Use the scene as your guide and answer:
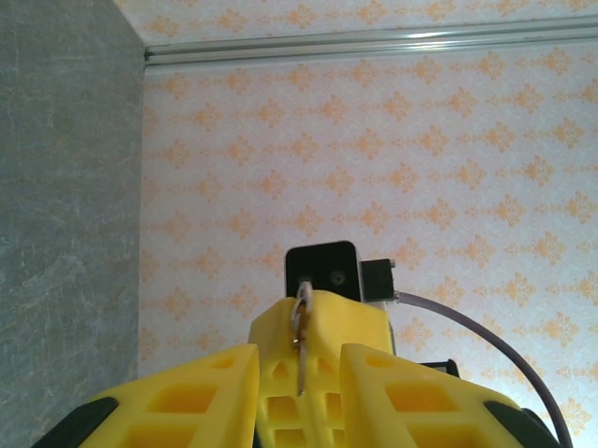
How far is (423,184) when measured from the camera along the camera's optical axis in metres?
0.685

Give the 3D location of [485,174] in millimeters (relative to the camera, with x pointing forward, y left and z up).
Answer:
(682, -357, 95)

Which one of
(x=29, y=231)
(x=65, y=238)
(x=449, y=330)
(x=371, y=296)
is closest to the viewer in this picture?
(x=371, y=296)

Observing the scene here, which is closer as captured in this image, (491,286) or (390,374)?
(390,374)

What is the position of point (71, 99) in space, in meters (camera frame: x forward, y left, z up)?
(0.443, 0.271, 0.153)

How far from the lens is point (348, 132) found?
2.308 ft

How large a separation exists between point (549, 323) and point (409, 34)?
23.16 inches

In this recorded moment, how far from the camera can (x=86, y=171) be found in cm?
46.7

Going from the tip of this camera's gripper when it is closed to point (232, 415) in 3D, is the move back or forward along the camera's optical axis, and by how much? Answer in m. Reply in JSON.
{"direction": "back", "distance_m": 0.032}

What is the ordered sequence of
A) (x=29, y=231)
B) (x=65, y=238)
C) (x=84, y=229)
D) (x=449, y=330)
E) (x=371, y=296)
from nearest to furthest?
(x=371, y=296)
(x=29, y=231)
(x=65, y=238)
(x=84, y=229)
(x=449, y=330)

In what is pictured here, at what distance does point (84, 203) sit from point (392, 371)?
0.481 meters

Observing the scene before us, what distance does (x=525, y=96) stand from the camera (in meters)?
0.697

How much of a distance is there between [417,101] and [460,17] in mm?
161

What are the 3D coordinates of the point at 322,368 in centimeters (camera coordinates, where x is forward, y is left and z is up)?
(9.9, -0.8, -3.9)

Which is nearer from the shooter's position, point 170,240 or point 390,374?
point 390,374

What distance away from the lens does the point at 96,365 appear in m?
0.469

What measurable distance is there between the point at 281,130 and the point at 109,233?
36.3 cm

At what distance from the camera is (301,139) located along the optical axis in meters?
0.706

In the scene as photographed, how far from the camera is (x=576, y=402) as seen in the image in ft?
2.072

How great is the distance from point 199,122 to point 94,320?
0.415m

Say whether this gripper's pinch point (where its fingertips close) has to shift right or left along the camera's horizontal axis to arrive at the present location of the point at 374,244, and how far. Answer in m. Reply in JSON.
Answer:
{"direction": "right", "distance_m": 0.145}

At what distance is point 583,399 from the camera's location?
63.2cm

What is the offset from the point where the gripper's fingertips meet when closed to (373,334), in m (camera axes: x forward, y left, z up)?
(0.019, -0.023, 0.001)

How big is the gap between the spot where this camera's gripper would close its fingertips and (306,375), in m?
0.009

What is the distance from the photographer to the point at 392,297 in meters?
0.202

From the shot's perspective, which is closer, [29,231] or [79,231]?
[29,231]

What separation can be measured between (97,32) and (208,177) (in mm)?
288
